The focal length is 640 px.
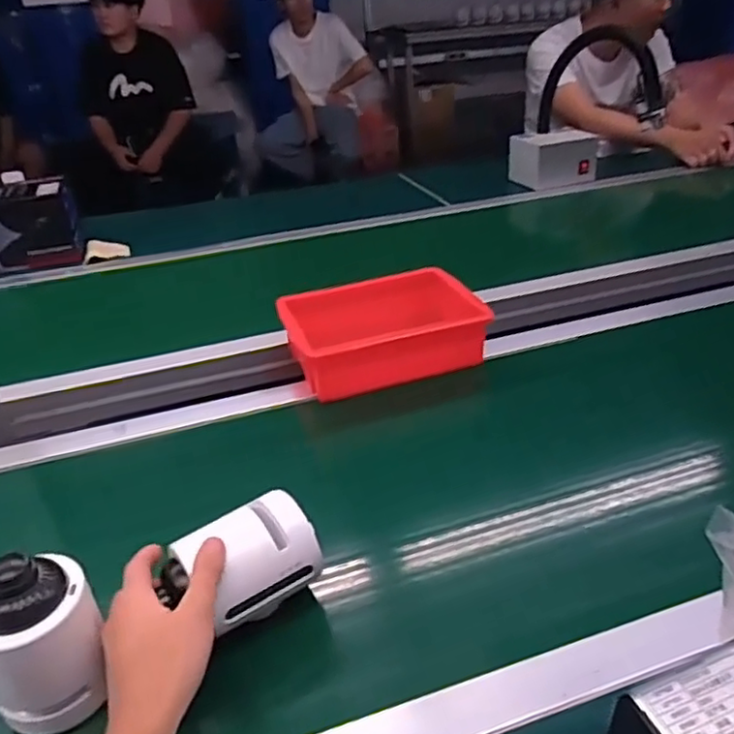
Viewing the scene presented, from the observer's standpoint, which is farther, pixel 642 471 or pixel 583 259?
pixel 583 259

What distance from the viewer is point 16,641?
1.323 ft

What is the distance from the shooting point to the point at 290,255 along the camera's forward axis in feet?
5.55

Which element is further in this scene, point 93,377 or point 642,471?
point 93,377

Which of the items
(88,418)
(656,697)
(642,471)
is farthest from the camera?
(88,418)

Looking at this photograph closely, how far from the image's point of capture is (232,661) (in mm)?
528

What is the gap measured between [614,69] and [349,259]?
0.90m

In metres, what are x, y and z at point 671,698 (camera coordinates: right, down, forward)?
(0.135, 0.147, 0.282)

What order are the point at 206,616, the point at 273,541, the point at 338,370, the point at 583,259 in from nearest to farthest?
1. the point at 206,616
2. the point at 273,541
3. the point at 338,370
4. the point at 583,259

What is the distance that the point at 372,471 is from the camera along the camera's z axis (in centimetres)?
108.4

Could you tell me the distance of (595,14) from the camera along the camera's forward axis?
164.3 cm

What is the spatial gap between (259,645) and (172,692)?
0.529ft

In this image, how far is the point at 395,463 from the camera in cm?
108.6

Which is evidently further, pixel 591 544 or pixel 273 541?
pixel 591 544

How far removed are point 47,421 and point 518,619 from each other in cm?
64.0

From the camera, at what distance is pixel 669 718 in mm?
276

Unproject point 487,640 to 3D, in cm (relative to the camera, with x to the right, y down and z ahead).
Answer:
(13.9, 31.6, 73.5)

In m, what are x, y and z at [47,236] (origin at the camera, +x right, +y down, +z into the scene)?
(-0.604, -0.247, 1.207)

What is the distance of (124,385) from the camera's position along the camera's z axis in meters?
0.88

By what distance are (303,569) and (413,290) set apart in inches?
18.15

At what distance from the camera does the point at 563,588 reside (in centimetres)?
67.9

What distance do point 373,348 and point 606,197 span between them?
128.0cm

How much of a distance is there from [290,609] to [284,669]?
0.05 meters
